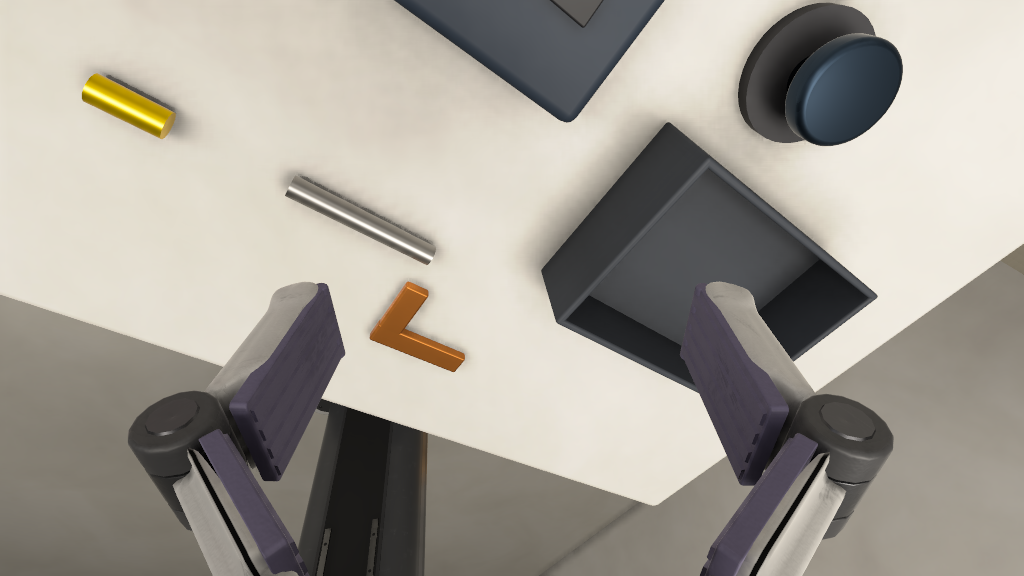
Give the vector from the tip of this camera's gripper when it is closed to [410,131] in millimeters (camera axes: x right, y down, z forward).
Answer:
(-59, -100, 150)

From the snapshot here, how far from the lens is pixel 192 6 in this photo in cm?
23.9

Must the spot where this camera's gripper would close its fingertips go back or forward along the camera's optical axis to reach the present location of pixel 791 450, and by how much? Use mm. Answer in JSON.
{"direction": "back", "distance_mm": 53}

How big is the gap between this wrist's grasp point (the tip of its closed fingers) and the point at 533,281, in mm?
227

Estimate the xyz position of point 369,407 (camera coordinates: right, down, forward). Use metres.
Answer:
(-0.123, 0.103, 0.421)

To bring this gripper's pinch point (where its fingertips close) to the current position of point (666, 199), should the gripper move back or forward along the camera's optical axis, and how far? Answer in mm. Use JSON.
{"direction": "forward", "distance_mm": 132}

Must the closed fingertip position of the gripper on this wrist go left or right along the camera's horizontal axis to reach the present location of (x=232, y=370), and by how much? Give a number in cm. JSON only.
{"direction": "left", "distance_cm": 5.8}

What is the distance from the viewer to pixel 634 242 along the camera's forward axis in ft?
0.916

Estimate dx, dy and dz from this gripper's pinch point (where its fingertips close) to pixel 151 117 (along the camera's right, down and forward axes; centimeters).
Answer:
(-18.5, -9.6, 11.6)

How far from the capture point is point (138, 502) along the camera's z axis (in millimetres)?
1813

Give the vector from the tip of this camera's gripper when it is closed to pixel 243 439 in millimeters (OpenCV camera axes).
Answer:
(-57, 24, -31)

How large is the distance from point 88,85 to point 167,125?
1.35 inches

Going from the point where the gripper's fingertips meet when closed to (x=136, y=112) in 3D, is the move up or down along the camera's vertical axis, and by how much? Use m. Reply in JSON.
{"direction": "up", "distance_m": 0.098}

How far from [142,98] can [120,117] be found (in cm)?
1.4

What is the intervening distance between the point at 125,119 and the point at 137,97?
13mm

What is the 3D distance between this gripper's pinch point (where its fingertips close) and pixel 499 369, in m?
0.283

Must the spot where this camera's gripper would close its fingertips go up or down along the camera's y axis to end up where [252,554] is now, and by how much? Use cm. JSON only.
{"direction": "down", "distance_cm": 3.0}

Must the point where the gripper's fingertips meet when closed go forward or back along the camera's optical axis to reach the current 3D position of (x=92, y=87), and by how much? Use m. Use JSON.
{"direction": "forward", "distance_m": 0.105}

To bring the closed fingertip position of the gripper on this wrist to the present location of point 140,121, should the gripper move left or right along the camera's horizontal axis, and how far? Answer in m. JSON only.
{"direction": "left", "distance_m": 0.191}

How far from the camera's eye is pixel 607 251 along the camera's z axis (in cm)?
29.4
